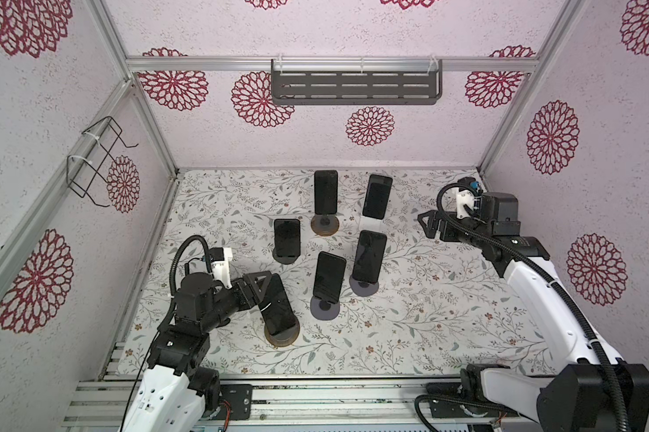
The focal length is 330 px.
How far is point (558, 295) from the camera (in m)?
0.49
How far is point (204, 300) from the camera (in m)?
0.59
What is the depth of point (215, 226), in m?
1.08
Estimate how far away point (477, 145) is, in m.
1.21
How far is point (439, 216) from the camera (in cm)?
73.8
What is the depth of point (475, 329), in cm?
86.7
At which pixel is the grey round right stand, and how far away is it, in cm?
(361, 288), 93.7 cm
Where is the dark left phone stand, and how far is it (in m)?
(282, 255), 0.961 m
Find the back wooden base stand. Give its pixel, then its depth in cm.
(323, 225), 107.4 cm
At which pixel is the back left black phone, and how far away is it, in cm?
(326, 186), 97.6 cm
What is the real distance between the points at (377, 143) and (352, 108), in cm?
18.9
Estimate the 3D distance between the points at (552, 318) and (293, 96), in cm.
87.8
